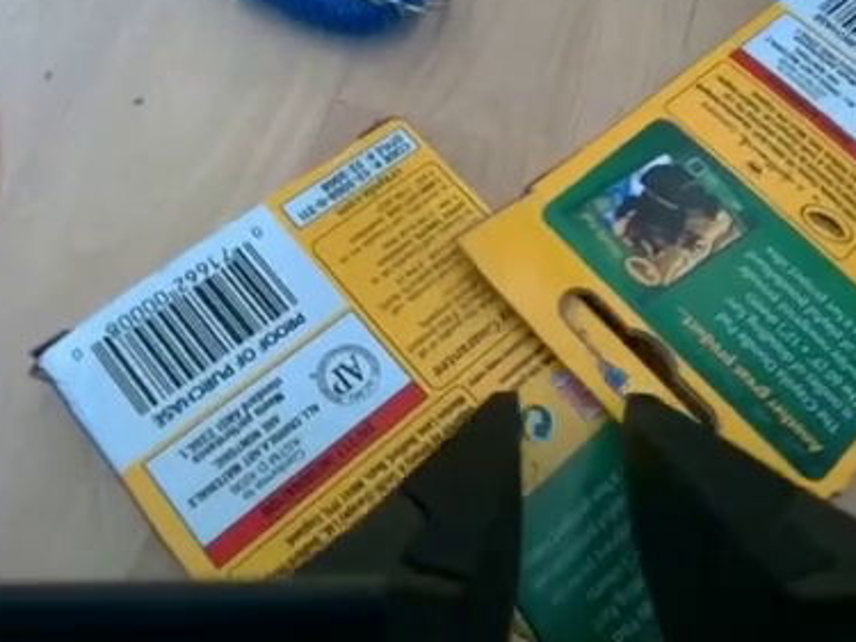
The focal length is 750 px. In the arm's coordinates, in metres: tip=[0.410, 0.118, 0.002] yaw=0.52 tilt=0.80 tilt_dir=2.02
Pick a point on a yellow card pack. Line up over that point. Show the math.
Yellow card pack: pixel (576, 544)
Where the gripper would land: (579, 431)
Error right in the picture ≈ -0.001 m
Error up in the picture ≈ -0.016 m
Picture right, in the arm's axes = (cos(yaw), sin(yaw)) = (cos(0.52), sin(0.52)) = (0.868, 0.497)
Picture up, in the arm's axes = (-sin(yaw), cos(yaw)) = (-0.497, 0.868)
Move = error right × picture right + error up × picture up = -0.001 × (0.868, 0.497) + (-0.016) × (-0.497, 0.868) = (0.007, -0.014) m
New position = tip + move = (0.410, 0.118) + (0.007, -0.014) = (0.417, 0.104) m
Distance to move = √(0.007² + (-0.014)²) = 0.016 m
Lined up before moving (within 0.02 m)? 0.016 < 0.02, so yes
